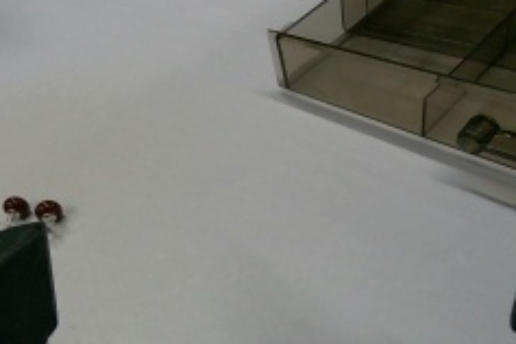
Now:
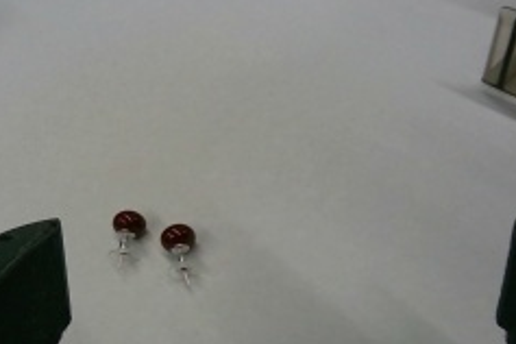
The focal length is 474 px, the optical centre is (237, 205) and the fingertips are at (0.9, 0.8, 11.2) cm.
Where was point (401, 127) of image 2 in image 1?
[221, 123]
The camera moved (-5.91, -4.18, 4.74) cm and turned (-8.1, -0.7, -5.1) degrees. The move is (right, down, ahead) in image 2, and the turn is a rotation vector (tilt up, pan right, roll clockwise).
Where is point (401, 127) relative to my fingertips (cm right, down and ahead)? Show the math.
Same point in image 1: (221, 123)
Lens distortion: small
Without the rotation = (221, 123) rotated by (8.1, 0.7, 5.1) degrees = (237, 51)
Shift in x = 237 - 401 = -164 px
Pixels from centre = 237 - 237 = 0 px
Depth = (focal length * move right - pixels from centre * move ahead) / shift = (474 * (-5.91) - 0 * 4.74) / (-164) = (-2801.34 - 0) / (-164) = -2801.34 / (-164) = 17.1 cm
Right of the camera = (x - centre x) * depth / focal length = (401 - 237) * 17.1 / 474 = 5.9 cm
Down from the camera = (y - centre y) * depth / focal length = (127 - 205) * 17.1 / 474 = -2.8 cm
Offset = (right, down, depth) - fingertips = (5.9, -2.8, 17.1) - (0.9, 0.8, 11.2) = (5.0, -3.6, 5.9) cm
Is that point where the fingertips would close? no
